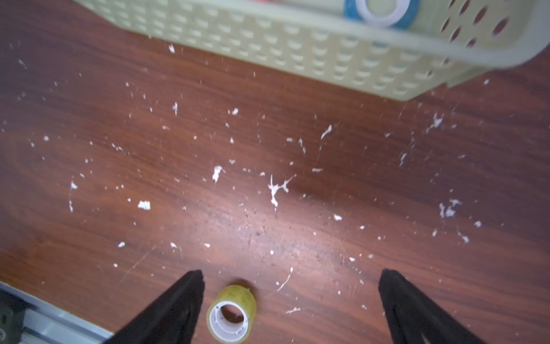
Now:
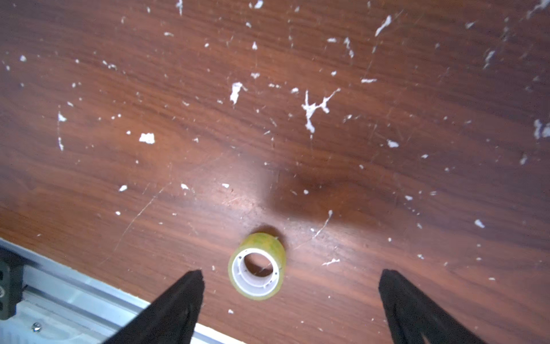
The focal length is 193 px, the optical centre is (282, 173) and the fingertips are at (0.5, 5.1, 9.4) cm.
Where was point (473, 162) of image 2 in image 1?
[398, 233]
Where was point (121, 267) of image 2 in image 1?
[114, 313]
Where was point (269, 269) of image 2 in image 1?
[241, 316]
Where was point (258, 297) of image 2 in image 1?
[231, 342]
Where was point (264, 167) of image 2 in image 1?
[239, 231]
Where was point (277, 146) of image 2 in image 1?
[248, 216]
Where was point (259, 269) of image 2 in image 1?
[233, 316]
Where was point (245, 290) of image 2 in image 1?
[220, 337]
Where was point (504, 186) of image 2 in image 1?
[422, 252]
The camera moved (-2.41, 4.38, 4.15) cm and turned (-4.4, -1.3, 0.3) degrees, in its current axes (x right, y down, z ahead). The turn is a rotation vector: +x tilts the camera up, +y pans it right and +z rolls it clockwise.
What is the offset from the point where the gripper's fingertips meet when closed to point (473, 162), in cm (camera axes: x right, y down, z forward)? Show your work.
In image 1: (398, 233)
Lens distortion: small
With the camera's turn undone = (398, 233) rotated by (4.4, 1.3, -0.3) degrees = (402, 217)
Disparity in x = 402 − 473 = -71 px
Pixels from centre = 402 − 282 = 120 px
Depth = (focal length × move right − pixels from centre × move ahead) ÷ disparity = (193 × (-2.41) − 120 × 4.15) ÷ (-71) = (-465.13 − 498) ÷ (-71) = -963.13 ÷ (-71) = 13.6 cm
Right of the camera = (x − centre x) × depth ÷ focal length = (473 − 282) × 13.6 ÷ 193 = 13.5 cm
Down from the camera = (y − centre y) × depth ÷ focal length = (162 − 173) × 13.6 ÷ 193 = -0.8 cm
Offset = (right, down, depth) − fingertips = (13.5, -0.8, 13.6) − (0.5, 5.1, 9.4) = (13.0, -5.9, 4.2) cm
Would the fingertips close on that exact spot? no
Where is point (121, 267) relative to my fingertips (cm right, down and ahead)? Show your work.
In image 1: (114, 313)
Lens distortion: small, but non-square pixels can throw off triangulation
Depth ≈ 18.3 cm
Right of the camera ≈ -15.4 cm
Down from the camera ≈ 8.4 cm
Offset = (right, down, depth) − fingertips = (-15.4, 8.4, 18.3) − (0.5, 5.1, 9.4) = (-15.9, 3.3, 8.9) cm
Would the fingertips close on that exact spot? no
